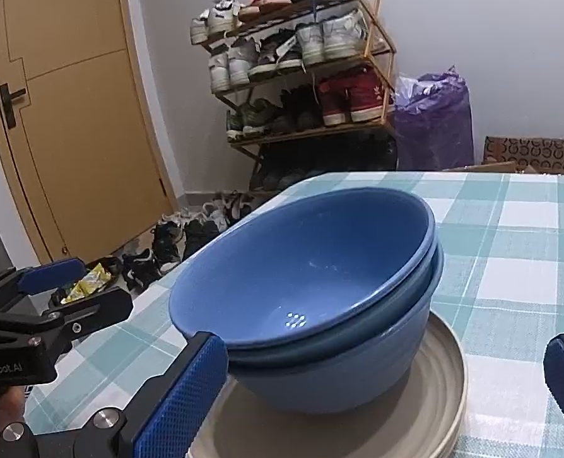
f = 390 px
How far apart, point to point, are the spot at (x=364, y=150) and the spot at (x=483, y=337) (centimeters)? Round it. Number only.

123

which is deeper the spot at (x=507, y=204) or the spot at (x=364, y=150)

spot at (x=364, y=150)

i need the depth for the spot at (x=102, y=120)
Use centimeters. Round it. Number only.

216

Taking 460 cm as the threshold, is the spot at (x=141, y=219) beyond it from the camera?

nope

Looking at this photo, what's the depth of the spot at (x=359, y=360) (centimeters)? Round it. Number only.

19

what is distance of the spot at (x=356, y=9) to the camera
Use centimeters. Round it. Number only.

116

